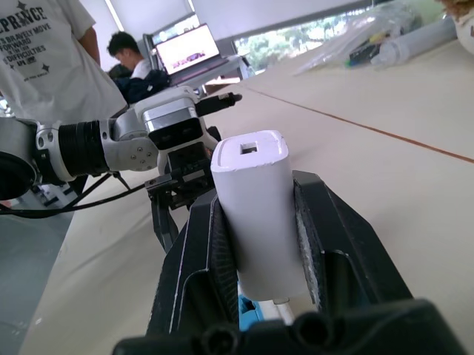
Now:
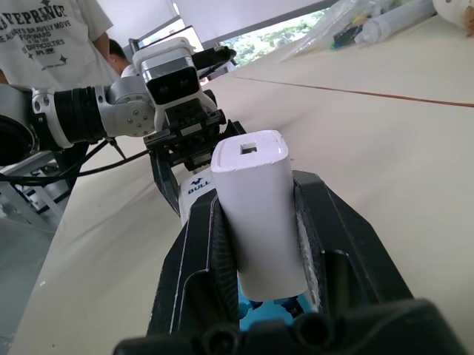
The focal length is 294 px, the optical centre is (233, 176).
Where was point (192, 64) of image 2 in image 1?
[195, 115]
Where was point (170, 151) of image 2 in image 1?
[173, 193]
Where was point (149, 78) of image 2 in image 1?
[151, 129]
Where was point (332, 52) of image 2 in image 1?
[348, 71]
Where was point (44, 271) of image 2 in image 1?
[43, 301]
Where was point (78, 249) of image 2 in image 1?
[77, 280]
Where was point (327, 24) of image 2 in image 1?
[344, 41]
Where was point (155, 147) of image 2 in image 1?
[157, 192]
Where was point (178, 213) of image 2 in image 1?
hidden
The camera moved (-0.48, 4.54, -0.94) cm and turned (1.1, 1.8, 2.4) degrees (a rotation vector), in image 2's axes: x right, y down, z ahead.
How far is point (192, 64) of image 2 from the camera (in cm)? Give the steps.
Same point in image 1: (195, 115)
Lens distortion: small
Without the rotation = (195, 115) rotated by (-1.1, -1.8, -2.4) degrees = (183, 122)
Parallax in y = 122 − 64 = 58 px
Pixels from centre = 122 − 176 = -54 px
Depth = (focal length × move down − pixels from centre × move ahead) ÷ parallax = (294 × 4.54 − (-54) × (-0.94)) ÷ 58 = (1334.76 − 50.76) ÷ 58 = 1284 ÷ 58 = 22.1 cm
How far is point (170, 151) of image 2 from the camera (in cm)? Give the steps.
Same point in image 1: (173, 193)
Lens distortion: small
Without the rotation = (173, 193) rotated by (-1.1, -1.8, -2.4) degrees = (164, 202)
Parallax in y = 202 − 151 = 51 px
Pixels from centre = 202 − 176 = 26 px
Depth = (focal length × move down − pixels from centre × move ahead) ÷ parallax = (294 × 4.54 − 26 × (-0.94)) ÷ 51 = (1334.76 − (-24.44)) ÷ 51 = 1359.2 ÷ 51 = 26.7 cm
